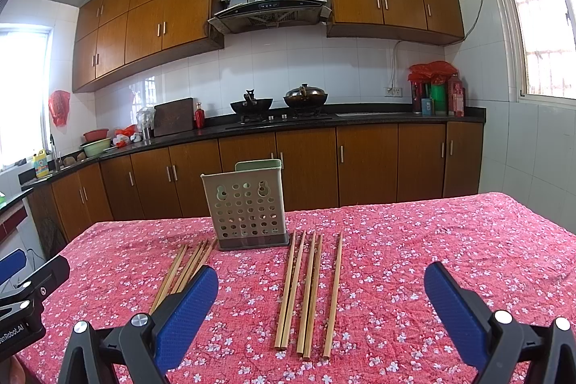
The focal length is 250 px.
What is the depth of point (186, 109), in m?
1.849
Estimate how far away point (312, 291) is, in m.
0.313
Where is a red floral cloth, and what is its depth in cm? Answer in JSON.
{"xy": [394, 377], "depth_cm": 18.5}
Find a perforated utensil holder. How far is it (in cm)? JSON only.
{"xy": [245, 199], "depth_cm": 39.4}
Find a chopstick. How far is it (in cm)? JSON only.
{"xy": [338, 253], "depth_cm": 39.5}
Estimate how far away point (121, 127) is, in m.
1.860
